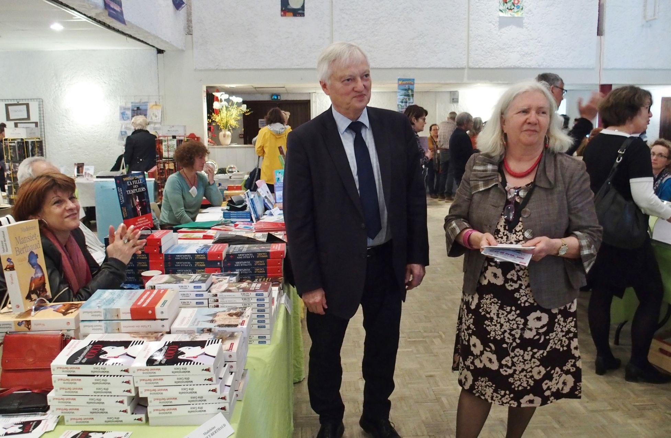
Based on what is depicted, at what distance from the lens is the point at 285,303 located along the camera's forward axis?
204 cm

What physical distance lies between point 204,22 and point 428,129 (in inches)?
246

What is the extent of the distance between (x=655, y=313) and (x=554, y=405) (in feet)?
2.67

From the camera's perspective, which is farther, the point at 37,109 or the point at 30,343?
the point at 37,109

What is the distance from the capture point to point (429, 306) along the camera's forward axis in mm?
4207

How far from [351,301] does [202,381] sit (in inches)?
33.7

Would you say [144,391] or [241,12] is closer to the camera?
[144,391]

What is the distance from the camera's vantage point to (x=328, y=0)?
8.57 meters

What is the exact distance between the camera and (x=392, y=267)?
203 cm

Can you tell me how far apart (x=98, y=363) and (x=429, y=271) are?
14.5 ft

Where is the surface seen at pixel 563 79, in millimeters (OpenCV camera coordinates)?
(4103, -2518, 8945)

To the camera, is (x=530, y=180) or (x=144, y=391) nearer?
(x=144, y=391)

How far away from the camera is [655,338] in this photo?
2.97 metres

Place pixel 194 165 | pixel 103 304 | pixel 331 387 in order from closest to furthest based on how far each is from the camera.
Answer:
pixel 103 304, pixel 331 387, pixel 194 165

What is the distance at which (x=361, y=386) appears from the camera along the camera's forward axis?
285 cm

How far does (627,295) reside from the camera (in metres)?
3.45

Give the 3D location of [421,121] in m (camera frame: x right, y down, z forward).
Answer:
(0.86, -0.98, 4.99)

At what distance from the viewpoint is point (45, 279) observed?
5.15 ft

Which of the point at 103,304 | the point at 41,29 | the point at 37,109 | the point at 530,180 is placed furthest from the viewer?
the point at 37,109

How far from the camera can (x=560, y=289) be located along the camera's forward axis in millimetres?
1758

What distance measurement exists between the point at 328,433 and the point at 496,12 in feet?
28.5

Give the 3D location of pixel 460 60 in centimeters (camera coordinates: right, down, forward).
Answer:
(226, -285, 895)

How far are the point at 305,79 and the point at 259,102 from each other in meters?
3.99
